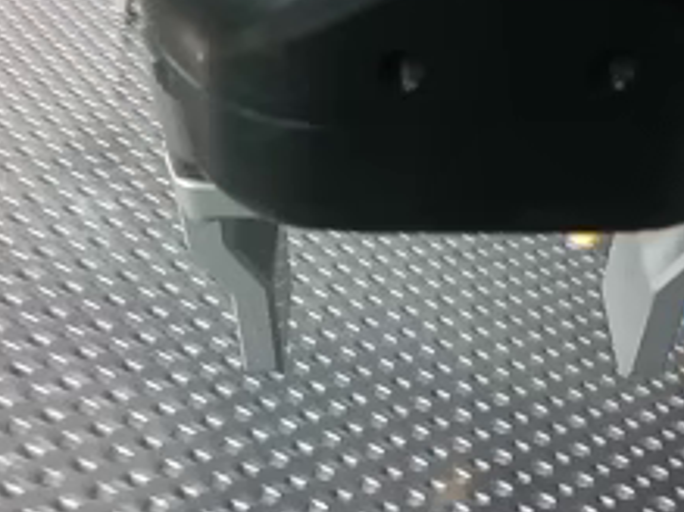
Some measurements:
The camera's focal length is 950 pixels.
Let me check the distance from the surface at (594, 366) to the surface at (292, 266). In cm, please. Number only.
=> 17.2
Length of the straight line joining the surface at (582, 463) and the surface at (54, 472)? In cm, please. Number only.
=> 23.6
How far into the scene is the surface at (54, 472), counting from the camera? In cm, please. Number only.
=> 36.0
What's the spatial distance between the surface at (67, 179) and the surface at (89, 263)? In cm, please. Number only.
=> 7.4
